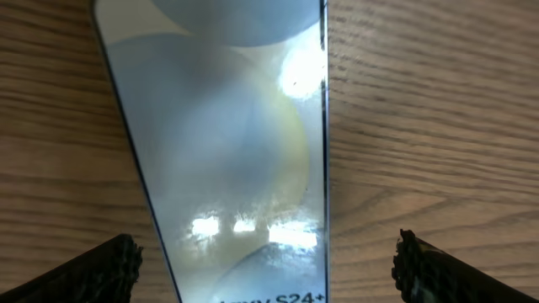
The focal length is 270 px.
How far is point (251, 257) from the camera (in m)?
0.125
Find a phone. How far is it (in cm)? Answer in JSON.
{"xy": [217, 61], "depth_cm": 9.1}
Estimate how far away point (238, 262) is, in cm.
12.6
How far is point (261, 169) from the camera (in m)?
0.108
